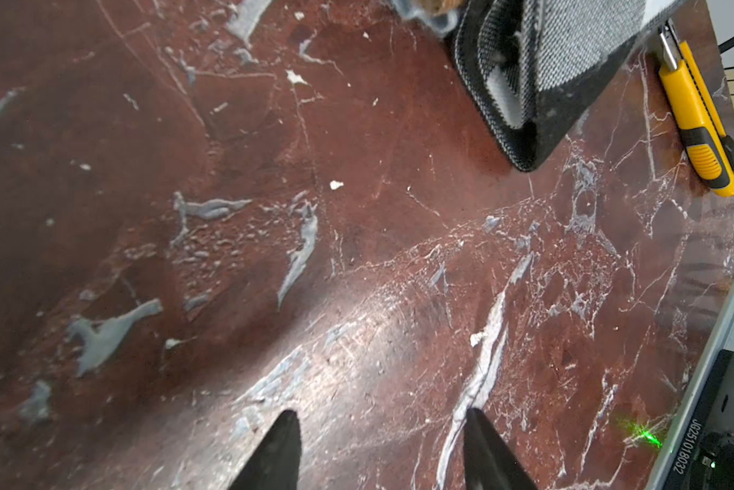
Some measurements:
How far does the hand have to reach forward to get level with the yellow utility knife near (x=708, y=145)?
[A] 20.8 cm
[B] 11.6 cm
A
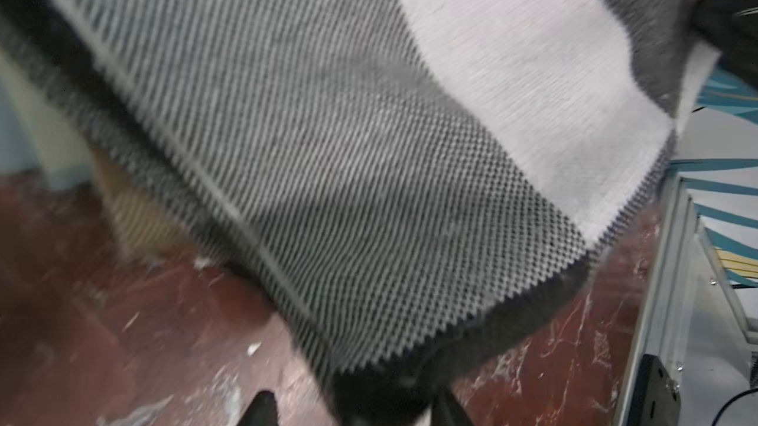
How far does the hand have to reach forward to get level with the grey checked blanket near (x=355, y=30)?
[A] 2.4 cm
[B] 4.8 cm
B
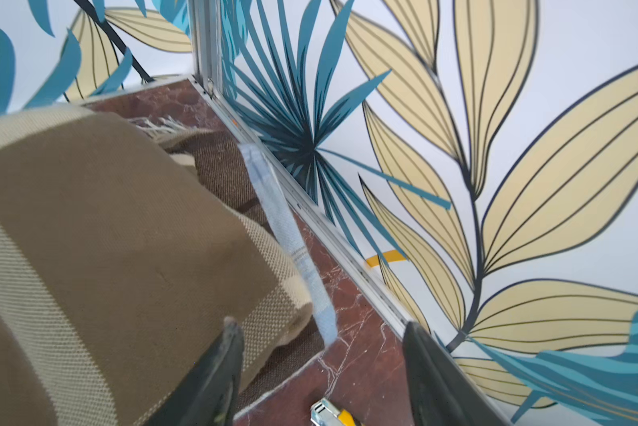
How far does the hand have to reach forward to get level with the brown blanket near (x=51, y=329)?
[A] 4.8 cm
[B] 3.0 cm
A
